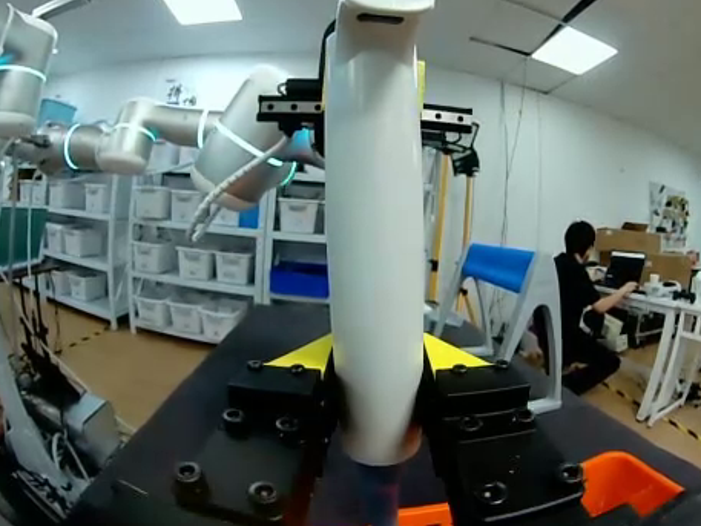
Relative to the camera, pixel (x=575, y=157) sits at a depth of 274 cm.
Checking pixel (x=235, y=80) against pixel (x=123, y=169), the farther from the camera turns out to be pixel (x=235, y=80).
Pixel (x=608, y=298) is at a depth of 144 cm.
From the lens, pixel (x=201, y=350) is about 228 cm away.
